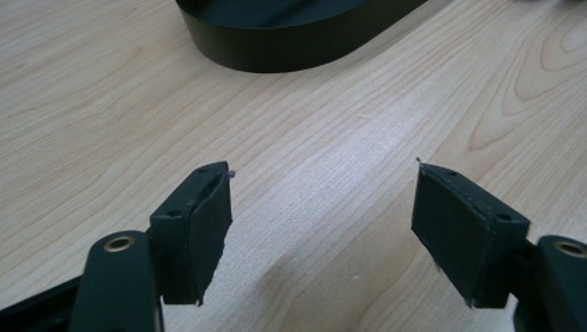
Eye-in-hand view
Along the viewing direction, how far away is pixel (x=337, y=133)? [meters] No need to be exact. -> 0.16 meters
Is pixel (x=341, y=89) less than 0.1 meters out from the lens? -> No
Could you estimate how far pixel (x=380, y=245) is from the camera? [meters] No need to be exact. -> 0.12 meters
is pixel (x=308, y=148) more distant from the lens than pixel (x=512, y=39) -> No
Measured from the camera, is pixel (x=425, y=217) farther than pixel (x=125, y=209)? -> No
